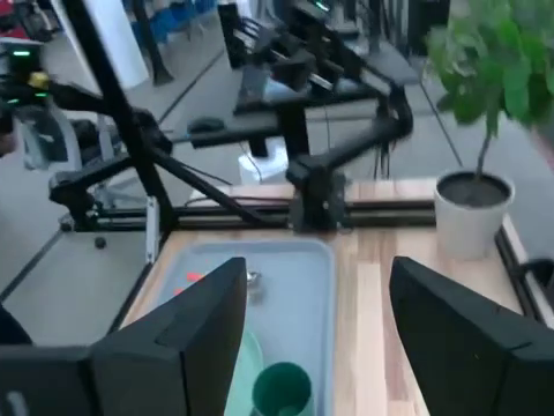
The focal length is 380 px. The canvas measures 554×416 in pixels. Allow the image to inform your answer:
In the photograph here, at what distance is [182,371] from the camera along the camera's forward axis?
61 mm

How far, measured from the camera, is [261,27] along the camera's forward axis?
1.883 ft

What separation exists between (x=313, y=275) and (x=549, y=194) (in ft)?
6.19

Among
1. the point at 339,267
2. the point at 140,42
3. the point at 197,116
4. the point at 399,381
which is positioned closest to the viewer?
the point at 399,381

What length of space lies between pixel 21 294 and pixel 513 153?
3.02m

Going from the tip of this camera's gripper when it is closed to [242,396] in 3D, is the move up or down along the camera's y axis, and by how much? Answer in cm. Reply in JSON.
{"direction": "down", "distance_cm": 27.0}

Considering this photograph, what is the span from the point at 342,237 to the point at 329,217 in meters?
0.05

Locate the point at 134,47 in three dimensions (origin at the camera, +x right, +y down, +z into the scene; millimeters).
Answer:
(-1521, -1706, 3995)

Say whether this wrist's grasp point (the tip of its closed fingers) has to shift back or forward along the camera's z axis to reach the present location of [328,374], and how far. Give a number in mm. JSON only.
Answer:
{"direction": "forward", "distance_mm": 464}

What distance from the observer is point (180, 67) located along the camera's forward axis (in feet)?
13.92

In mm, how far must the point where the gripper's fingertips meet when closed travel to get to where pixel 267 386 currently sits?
465

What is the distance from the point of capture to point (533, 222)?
1853mm

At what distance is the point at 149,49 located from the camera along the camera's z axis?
380.3cm

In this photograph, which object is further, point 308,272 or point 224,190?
point 224,190

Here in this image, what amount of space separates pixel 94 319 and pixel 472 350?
2028 millimetres

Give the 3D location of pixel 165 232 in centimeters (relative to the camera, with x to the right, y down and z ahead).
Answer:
(-27.5, 6.1, 92.7)

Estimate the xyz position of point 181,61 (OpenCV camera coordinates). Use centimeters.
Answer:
(-110.7, -169.7, 435.7)

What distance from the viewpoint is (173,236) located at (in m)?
0.92

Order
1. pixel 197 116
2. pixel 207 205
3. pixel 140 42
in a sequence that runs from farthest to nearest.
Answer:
pixel 140 42, pixel 197 116, pixel 207 205

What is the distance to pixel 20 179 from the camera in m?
3.14

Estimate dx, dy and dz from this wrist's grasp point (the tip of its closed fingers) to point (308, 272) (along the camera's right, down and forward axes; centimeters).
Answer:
(5.3, 11.1, 65.2)

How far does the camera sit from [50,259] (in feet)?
7.32

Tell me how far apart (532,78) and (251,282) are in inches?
22.56

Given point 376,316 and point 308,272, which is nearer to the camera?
point 376,316

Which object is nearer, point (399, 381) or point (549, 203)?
point (399, 381)

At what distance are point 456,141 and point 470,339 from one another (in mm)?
2747

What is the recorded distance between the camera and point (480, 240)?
68.4cm
